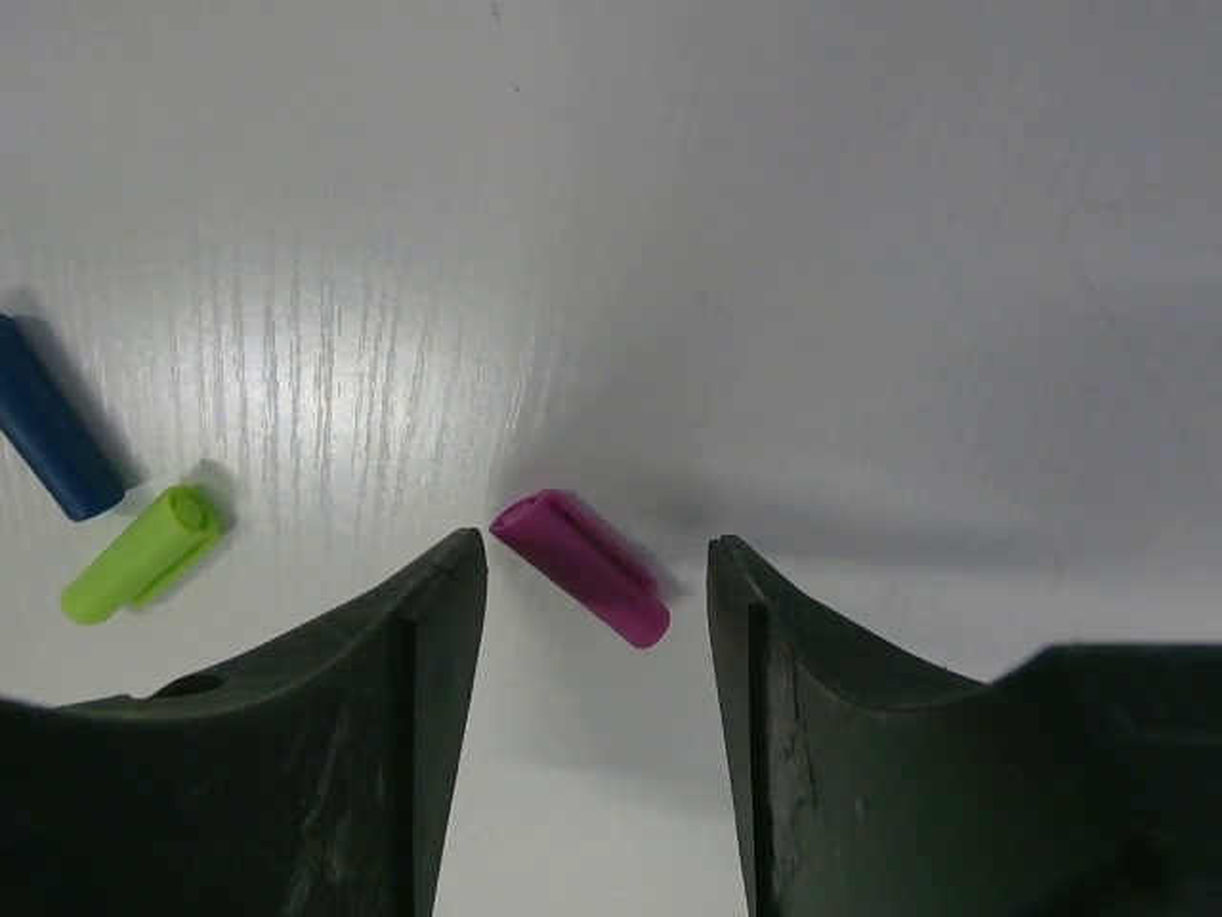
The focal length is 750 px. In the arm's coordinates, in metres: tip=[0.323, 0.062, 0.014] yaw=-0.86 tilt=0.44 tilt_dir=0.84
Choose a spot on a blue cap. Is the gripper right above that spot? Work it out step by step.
Blue cap: at (41, 421)
Spot straight below the gripper: (611, 529)
Offset right in the image ≈ -0.109 m
Offset up in the image ≈ 0.024 m
Image right, in the arm's axes = (cos(yaw), sin(yaw)) = (cos(-0.86), sin(-0.86)) = (0.652, -0.758)
Image up, in the arm's axes = (-sin(yaw), cos(yaw)) = (0.758, 0.652)
Move = offset right × image right + offset up × image up = -0.109 × (0.652, -0.758) + 0.024 × (0.758, 0.652) = (-0.053, 0.098) m
Target = tip + move = (0.323, 0.062) + (-0.053, 0.098) = (0.270, 0.160) m
Length of the move = √((-0.053)² + 0.098²) = 0.111 m
Lined up (within 0.02 m)? 0.111 ≥ 0.02, so no
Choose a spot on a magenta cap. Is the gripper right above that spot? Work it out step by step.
Magenta cap: at (548, 526)
Spot straight below the gripper: (611, 529)
Offset right in the image ≈ -0.012 m
Offset up in the image ≈ 0.003 m
Image right, in the arm's axes = (cos(yaw), sin(yaw)) = (cos(-0.86), sin(-0.86)) = (0.652, -0.758)
Image up, in the arm's axes = (-sin(yaw), cos(yaw)) = (0.758, 0.652)
Move = offset right × image right + offset up × image up = -0.012 × (0.652, -0.758) + 0.003 × (0.758, 0.652) = (-0.006, 0.011) m
Target = tip + move = (0.323, 0.062) + (-0.006, 0.011) = (0.317, 0.073) m
Length of the move = √((-0.006)² + 0.011²) = 0.013 m
Lined up (within 0.02 m)? 0.013 < 0.02, so yes
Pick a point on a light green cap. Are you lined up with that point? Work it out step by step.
Light green cap: at (172, 535)
Spot straight below the gripper: (611, 529)
Offset right in the image ≈ -0.088 m
Offset up in the image ≈ 0.001 m
Image right, in the arm's axes = (cos(yaw), sin(yaw)) = (cos(-0.86), sin(-0.86)) = (0.652, -0.758)
Image up, in the arm's axes = (-sin(yaw), cos(yaw)) = (0.758, 0.652)
Move = offset right × image right + offset up × image up = -0.088 × (0.652, -0.758) + 0.001 × (0.758, 0.652) = (-0.057, 0.067) m
Target = tip + move = (0.323, 0.062) + (-0.057, 0.067) = (0.266, 0.129) m
Length of the move = √((-0.057)² + 0.067²) = 0.088 m
Lined up (within 0.02 m)? 0.088 ≥ 0.02, so no
